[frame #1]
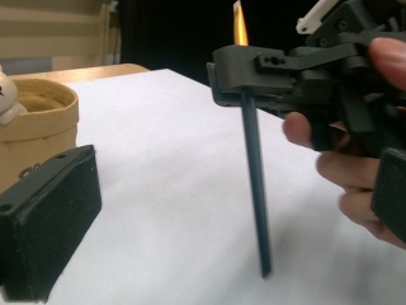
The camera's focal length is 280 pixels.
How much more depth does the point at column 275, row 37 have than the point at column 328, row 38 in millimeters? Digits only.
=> 828
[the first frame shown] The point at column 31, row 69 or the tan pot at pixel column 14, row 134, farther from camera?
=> point at column 31, row 69
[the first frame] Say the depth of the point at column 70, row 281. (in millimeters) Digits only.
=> 172
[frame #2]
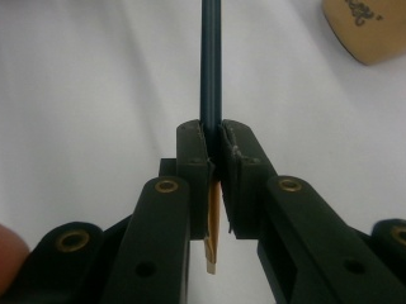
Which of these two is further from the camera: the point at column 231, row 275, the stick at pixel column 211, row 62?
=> point at column 231, row 275
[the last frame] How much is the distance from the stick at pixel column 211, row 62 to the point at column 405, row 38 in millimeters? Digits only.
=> 158
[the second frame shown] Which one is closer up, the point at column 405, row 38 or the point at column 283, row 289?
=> point at column 283, row 289
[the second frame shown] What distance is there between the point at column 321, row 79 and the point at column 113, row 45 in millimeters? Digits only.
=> 160
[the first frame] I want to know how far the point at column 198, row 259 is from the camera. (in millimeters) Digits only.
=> 207
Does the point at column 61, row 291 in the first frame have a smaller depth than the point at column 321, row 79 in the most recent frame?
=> Yes.
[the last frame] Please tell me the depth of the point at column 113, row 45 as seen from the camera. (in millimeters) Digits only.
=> 207
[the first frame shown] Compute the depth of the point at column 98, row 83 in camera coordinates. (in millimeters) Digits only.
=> 451
